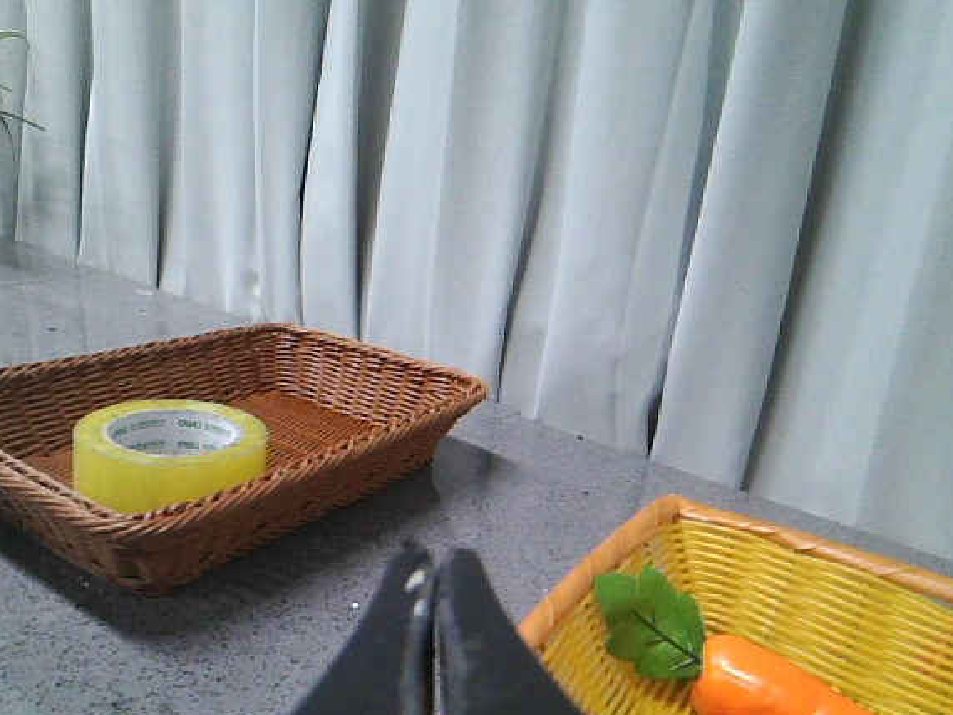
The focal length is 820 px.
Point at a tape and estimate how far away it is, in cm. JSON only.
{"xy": [128, 452], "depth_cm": 45.2}
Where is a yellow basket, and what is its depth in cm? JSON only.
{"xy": [868, 620], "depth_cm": 41.5}
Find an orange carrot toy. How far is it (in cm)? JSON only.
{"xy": [752, 694], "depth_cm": 35.6}
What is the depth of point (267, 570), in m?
0.473
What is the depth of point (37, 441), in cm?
55.6
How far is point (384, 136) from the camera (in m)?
0.825
